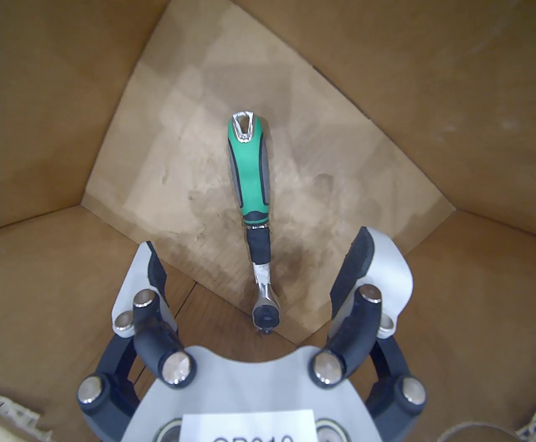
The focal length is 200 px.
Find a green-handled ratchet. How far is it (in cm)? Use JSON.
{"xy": [246, 145], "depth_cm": 14.9}
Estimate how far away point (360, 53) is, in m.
0.102
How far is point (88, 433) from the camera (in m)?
0.094
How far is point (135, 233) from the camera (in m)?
0.205
